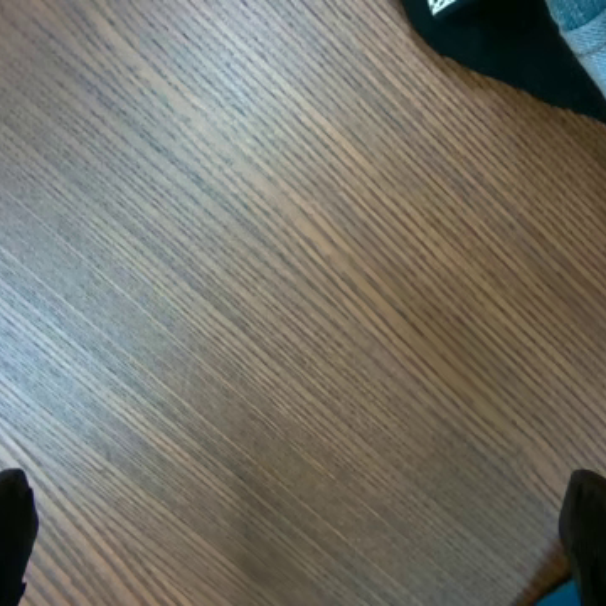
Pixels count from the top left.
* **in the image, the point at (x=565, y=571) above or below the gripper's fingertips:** Below.
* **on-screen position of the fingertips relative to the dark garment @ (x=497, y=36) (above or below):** Below.
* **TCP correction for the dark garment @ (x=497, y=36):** 0.056 m to the right, 0.073 m up.
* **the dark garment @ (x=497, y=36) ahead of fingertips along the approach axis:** 0.100 m.
